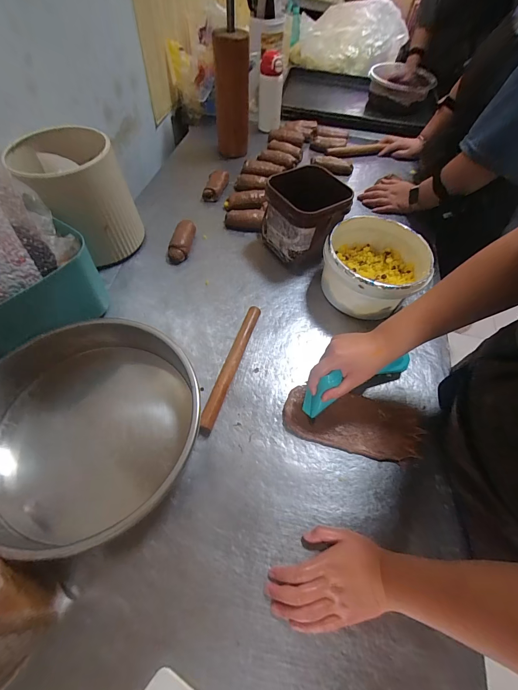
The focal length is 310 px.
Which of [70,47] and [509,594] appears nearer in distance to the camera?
[509,594]

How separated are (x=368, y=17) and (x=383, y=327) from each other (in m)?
1.53

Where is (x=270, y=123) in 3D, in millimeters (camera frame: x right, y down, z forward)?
(36, -713, 1000)

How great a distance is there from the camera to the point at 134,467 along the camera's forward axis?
601 mm

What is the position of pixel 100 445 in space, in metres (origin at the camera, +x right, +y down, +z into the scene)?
(-0.297, 0.189, 0.583)

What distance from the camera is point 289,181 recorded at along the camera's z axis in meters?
0.64

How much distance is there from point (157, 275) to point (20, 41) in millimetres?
507

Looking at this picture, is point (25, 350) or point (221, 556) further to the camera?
point (25, 350)

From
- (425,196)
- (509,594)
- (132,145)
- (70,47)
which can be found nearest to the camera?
(509,594)

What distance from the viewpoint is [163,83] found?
0.95 m

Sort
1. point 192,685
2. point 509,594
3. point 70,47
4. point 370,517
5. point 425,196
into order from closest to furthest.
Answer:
point 509,594
point 192,685
point 370,517
point 70,47
point 425,196

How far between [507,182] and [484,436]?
62.1cm

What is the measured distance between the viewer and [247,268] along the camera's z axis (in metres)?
0.70

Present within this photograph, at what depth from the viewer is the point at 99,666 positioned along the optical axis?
0.36 m

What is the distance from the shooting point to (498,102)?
0.60 meters

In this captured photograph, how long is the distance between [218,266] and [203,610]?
0.60 meters

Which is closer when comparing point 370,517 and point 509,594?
point 509,594

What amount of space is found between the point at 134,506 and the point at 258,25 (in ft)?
4.92

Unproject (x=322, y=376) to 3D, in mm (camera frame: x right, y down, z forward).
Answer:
(93, 46, 456)

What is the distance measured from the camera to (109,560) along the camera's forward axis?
40.6cm

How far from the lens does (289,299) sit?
0.66 m

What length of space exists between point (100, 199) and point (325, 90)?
109.7cm

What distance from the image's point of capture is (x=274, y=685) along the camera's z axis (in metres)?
0.35
